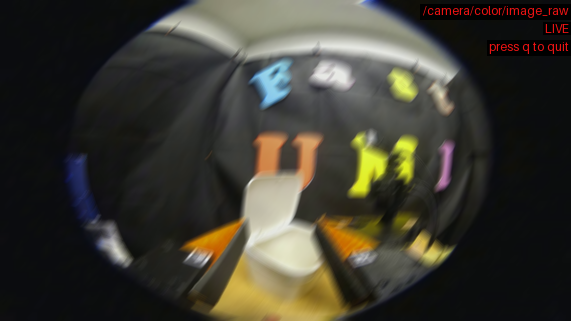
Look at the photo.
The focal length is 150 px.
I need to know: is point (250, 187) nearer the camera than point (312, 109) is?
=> yep
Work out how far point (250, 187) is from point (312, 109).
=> about 0.541 m
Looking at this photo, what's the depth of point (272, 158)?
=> about 0.623 m
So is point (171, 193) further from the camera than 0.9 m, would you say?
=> nope
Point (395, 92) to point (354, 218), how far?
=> about 0.749 m
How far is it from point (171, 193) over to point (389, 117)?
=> about 1.054 m
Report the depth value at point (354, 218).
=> about 0.532 m
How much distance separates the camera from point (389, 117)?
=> about 0.505 m
